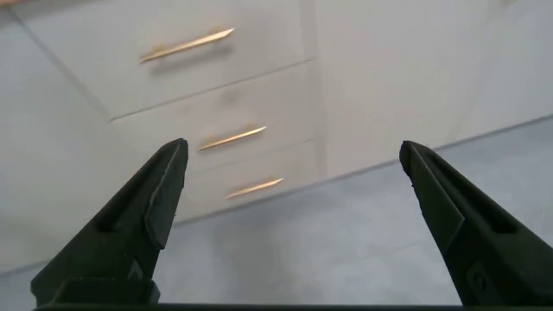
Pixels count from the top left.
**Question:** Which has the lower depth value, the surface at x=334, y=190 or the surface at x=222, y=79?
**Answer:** The surface at x=222, y=79.

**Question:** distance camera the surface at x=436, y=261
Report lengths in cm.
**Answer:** 86.0 cm.

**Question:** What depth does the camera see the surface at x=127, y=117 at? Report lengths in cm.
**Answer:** 55.4 cm.

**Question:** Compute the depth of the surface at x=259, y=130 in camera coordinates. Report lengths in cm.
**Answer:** 65.8 cm.

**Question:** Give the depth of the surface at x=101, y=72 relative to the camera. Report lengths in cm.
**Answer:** 47.0 cm.

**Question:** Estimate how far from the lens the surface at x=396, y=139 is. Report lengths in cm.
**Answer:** 85.5 cm.

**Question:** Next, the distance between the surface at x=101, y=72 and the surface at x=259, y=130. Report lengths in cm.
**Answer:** 32.8 cm.

